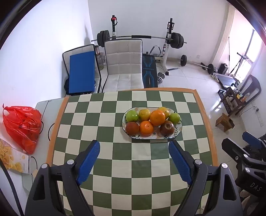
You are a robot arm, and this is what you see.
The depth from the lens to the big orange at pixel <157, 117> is three hundred eighty-six millimetres.
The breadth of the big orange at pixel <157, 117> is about sixty-three millimetres.
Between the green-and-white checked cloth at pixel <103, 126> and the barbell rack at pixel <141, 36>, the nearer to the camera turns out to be the green-and-white checked cloth.
